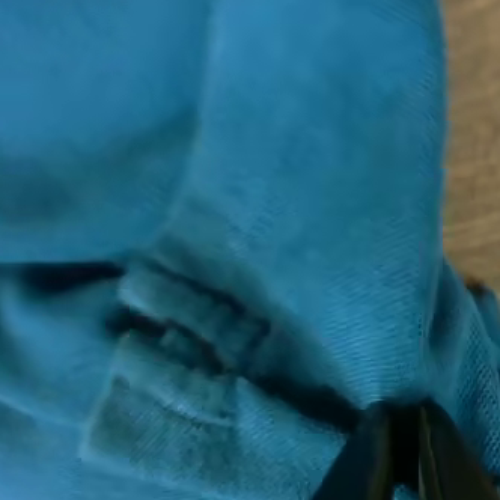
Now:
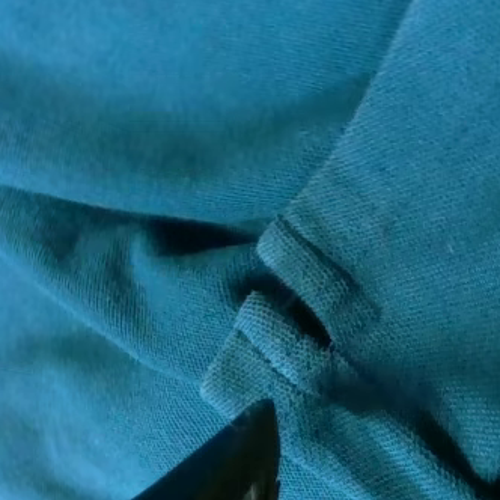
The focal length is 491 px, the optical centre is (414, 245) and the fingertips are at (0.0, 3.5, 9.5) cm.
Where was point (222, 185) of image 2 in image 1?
[82, 223]
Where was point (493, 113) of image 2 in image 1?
[315, 119]
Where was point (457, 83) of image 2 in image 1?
[277, 95]
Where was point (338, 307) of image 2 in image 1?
[224, 330]
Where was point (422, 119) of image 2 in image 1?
[256, 135]
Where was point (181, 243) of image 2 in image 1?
[53, 281]
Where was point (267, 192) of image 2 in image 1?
[129, 223]
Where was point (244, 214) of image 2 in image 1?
[111, 247]
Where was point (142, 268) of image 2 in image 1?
[17, 318]
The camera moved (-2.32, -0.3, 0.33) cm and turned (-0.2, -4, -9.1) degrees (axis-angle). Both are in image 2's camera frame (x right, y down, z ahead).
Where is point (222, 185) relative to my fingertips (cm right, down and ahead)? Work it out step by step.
Same point in image 1: (82, 223)
Lens distortion: small
With the camera's turn undone = (82, 223) rotated by (0.2, 4, 9.1) degrees = (137, 175)
Disparity in x = 137 - 222 = -85 px
Pixels from centre = 137 - 414 = -277 px
Depth = (focal length · move right - pixels from centre · move ahead) / disparity = (491 · (-2.32) - (-277) · 0.33) / (-85) = (-1139.12 - (-91.41)) / (-85) = -1047.71 / (-85) = 12.3 cm
Right of the camera = (x - centre x) · depth / focal length = (222 - 414) · 12.3 / 491 = -4.8 cm
Down from the camera = (y - centre y) · depth / focal length = (185 - 245) · 12.3 / 491 = -1.5 cm
From the fingertips = (right, down, depth) - fingertips = (-4.8, -1.5, 12.3) - (0.0, 3.5, 9.5) = (-4.8, -5.0, 2.8) cm
Would closing now pinch that exact spot? no
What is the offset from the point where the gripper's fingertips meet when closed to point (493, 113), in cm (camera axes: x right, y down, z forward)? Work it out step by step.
Same point in image 1: (315, 119)
Lens distortion: small
With the camera's turn undone = (315, 119) rotated by (0.2, 4, 9.1) degrees = (371, 107)
Disparity in x = 371 - 493 = -122 px
Pixels from centre = 371 - 414 = -43 px
Depth = (focal length · move right - pixels from centre · move ahead) / disparity = (491 · (-2.32) - (-43) · 0.33) / (-122) = (-1139.12 - (-14.19)) / (-122) = -1124.93 / (-122) = 9.2 cm
Right of the camera = (x - centre x) · depth / focal length = (493 - 414) · 9.2 / 491 = 1.5 cm
Down from the camera = (y - centre y) · depth / focal length = (113 - 245) · 9.2 / 491 = -2.5 cm
From the fingertips = (right, down, depth) - fingertips = (1.5, -2.5, 9.2) - (0.0, 3.5, 9.5) = (1.5, -6.0, -0.3) cm
Would closing now pinch that exact spot? no
